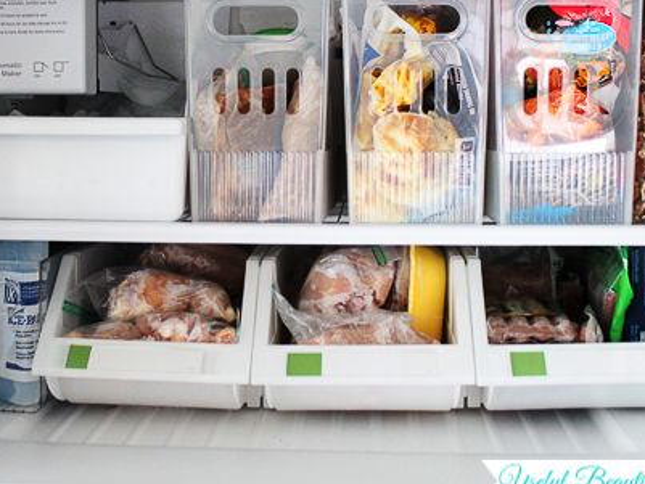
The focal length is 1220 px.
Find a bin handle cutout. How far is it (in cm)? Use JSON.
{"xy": [254, 20], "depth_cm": 118.0}
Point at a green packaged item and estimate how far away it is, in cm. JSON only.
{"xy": [610, 288], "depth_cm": 107.4}
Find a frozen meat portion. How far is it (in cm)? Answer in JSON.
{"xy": [201, 262], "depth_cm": 114.3}
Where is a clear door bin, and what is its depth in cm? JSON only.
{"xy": [539, 82], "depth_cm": 100.2}
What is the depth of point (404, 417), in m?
1.083
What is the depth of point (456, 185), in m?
1.005
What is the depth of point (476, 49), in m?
1.005
